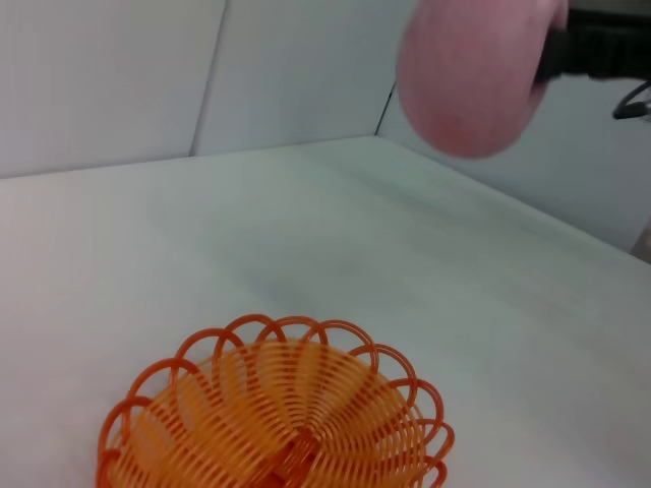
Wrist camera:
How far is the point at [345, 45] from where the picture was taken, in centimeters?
About 71.2 cm.
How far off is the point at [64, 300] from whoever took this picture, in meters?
About 0.350 m.
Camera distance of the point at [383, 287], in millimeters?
About 484 mm.
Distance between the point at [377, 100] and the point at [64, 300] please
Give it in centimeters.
About 59.7 cm.
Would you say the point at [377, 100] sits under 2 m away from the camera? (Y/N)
Y.
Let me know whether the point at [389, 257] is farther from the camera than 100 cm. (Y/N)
N.
